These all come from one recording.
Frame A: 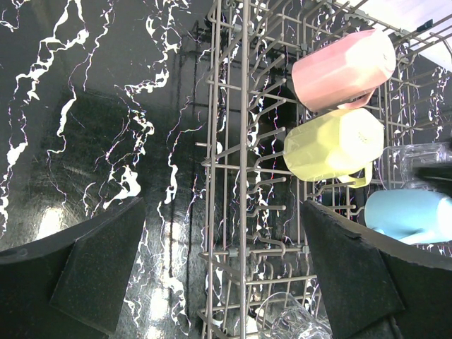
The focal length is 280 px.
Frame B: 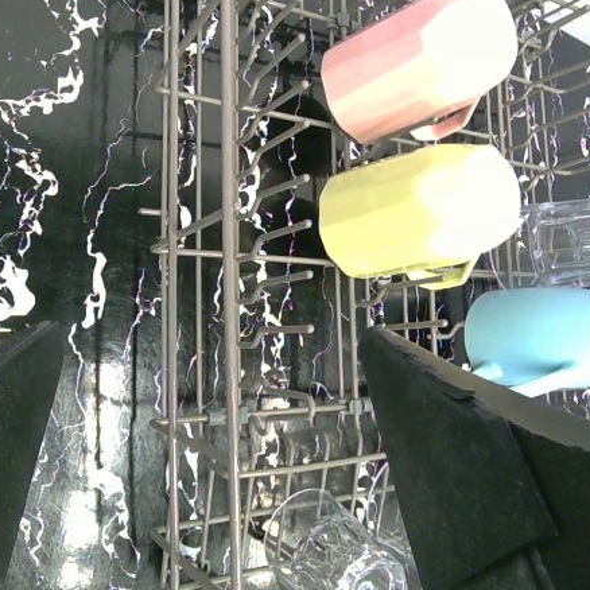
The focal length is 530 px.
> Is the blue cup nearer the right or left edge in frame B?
Right.
